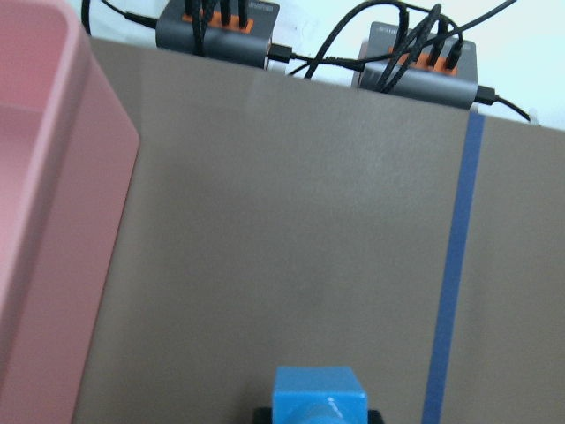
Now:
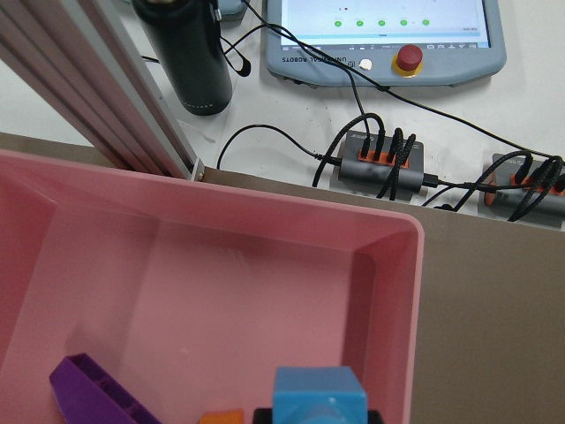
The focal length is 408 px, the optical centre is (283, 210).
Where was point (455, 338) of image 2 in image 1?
[239, 248]
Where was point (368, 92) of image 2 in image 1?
out of view
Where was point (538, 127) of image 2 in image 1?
out of view
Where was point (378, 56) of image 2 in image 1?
out of view
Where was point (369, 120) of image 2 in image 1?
out of view
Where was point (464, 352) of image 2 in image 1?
[249, 268]
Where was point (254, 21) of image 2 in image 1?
out of view
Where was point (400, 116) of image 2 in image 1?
out of view
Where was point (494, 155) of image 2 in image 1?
[373, 24]
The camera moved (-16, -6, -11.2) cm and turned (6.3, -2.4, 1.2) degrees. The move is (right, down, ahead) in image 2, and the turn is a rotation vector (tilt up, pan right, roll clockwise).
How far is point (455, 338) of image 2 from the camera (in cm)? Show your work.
Same point in image 1: (239, 248)
Lens distortion: small
With the camera's turn undone = (239, 248) rotated by (-6.3, 2.4, -1.2) degrees = (257, 294)
Shift in x = 257 − 455 = -198 px
Pixels from centre = 257 − 283 = -26 px
Depth = (focal length × move right − pixels from centre × move ahead) / shift = (408 × (-16) − (-26) × (-11.2)) / (-198) = (-6528 − 291.2) / (-198) = -6819.2 / (-198) = 34.4 cm
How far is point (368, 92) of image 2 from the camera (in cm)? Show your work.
Same point in image 1: out of view, so can't triangulate
Depth by eye ≈ 53.1 cm
